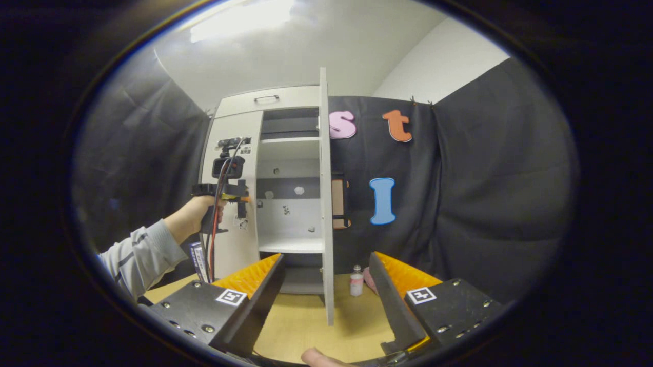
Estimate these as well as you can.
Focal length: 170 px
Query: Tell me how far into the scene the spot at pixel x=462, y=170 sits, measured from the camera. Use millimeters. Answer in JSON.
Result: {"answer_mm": 752}
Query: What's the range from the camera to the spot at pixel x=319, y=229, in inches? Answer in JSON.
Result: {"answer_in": 33.5}
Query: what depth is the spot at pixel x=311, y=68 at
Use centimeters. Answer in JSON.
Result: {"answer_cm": 180.5}
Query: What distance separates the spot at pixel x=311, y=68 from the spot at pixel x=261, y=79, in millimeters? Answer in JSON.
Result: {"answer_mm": 756}
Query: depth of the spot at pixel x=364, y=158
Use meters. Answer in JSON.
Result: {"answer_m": 0.982}
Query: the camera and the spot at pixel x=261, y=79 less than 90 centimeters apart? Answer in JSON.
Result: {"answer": false}
